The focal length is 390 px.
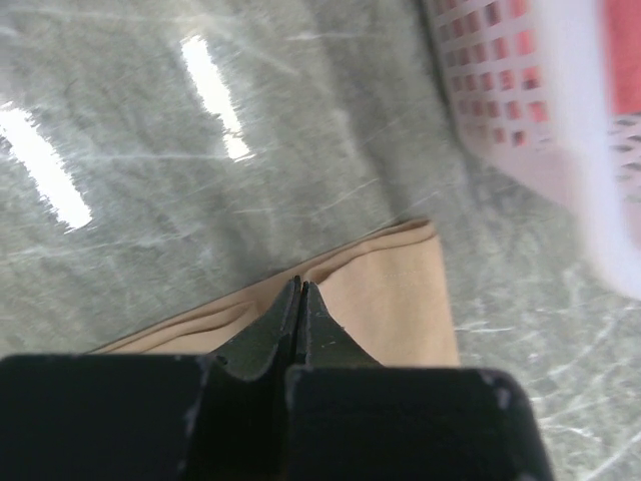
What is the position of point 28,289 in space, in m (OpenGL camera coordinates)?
(-0.118, -0.019, -0.157)

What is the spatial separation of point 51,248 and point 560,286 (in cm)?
28.1

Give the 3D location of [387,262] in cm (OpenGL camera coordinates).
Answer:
(3.5, -1.0, -20.2)

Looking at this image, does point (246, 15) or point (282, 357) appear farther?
point (246, 15)

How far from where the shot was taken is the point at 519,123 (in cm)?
13.3

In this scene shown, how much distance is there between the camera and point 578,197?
10.0 centimetres

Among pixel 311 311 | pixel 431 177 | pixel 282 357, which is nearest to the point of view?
pixel 282 357

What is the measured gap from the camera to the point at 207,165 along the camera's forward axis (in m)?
0.167

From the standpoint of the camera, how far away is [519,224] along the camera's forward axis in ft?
0.746

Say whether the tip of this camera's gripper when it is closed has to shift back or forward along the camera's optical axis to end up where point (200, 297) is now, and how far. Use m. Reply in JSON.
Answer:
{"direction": "forward", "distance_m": 0.030}

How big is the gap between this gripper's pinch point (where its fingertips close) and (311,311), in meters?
0.040

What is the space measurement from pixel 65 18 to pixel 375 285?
17.0cm

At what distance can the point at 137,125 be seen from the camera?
0.155 meters

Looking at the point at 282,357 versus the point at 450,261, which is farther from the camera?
the point at 450,261

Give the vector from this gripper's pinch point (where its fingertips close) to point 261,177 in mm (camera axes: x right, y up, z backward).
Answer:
(-20, 47, -26)

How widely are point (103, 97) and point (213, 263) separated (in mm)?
79

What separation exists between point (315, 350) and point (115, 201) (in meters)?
0.119

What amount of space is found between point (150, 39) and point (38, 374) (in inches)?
5.99

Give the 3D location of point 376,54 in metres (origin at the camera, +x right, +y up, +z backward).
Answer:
(0.026, 0.086, -0.177)

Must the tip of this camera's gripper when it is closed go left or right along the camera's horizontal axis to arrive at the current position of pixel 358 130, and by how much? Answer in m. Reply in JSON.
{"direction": "right", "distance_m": 0.024}

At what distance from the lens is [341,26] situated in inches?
6.67

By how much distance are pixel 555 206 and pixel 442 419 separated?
9.60 inches

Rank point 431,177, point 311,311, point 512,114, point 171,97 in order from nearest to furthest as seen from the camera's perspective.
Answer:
point 311,311, point 512,114, point 171,97, point 431,177

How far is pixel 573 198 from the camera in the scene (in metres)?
0.101

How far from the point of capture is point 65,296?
162 mm

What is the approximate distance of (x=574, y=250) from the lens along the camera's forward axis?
24.6 cm

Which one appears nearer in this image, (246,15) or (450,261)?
(246,15)
